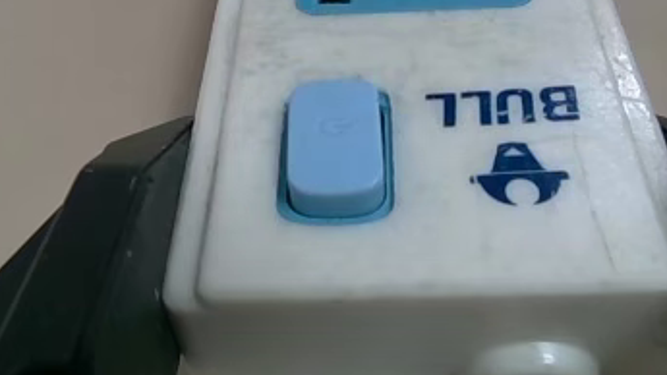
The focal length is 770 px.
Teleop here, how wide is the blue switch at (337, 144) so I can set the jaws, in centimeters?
About 1.2 cm.
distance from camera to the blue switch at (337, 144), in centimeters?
Around 8.2 cm.
